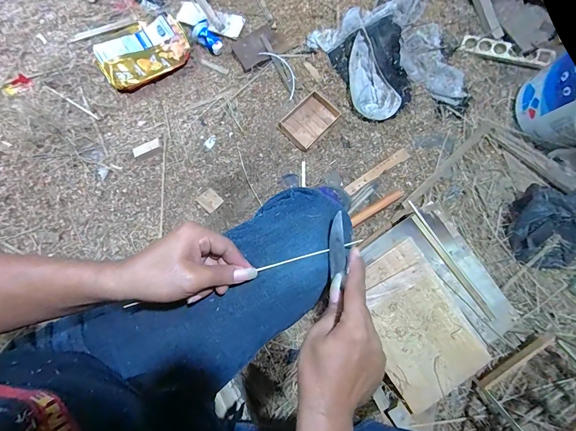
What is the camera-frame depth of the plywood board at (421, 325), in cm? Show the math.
Opposite edges: (370, 263), (455, 388)
Real size across the line of sight ≈ 29.5 cm
Size in pixels = sqrt((455 - 370)^2 + (388 - 263)^2) = 151 px
Focal length ≈ 310 px
Distance from the camera = focal length * real size / size in pixels = 310 * 29.5 / 151 = 60.6 cm
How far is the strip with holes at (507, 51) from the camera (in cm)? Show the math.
Opposite edges: (461, 43), (553, 60)
Real size across the line of sight ≈ 30.4 cm
Size in pixels = sqrt((553 - 461)^2 + (60 - 43)^2) = 94 px
Distance from the camera = focal length * real size / size in pixels = 310 * 30.4 / 94 = 100.3 cm
